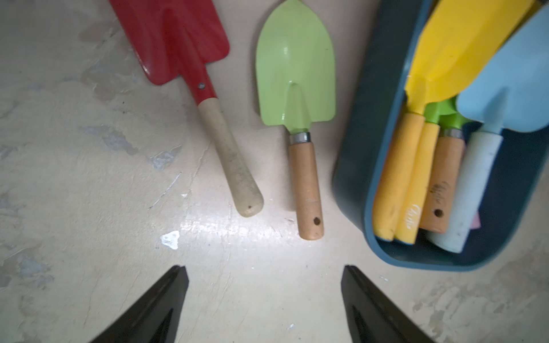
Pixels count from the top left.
the surface at [297, 70] depth: 0.168 m.
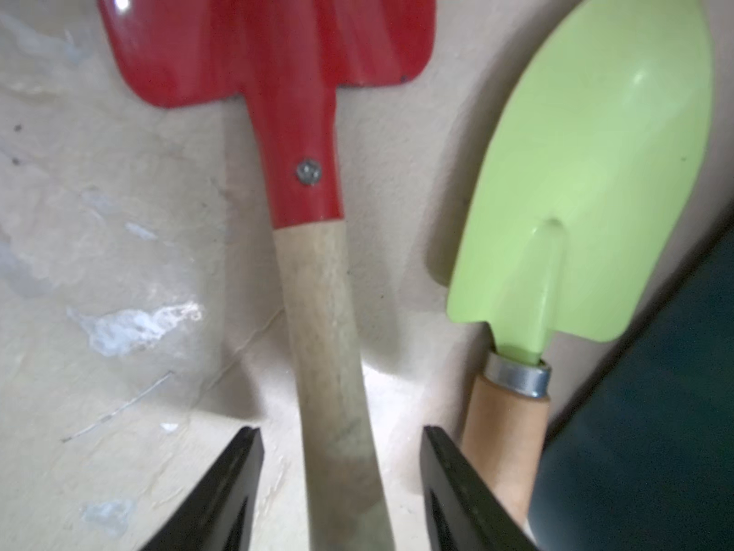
the surface at [336, 395] depth: 0.069 m.
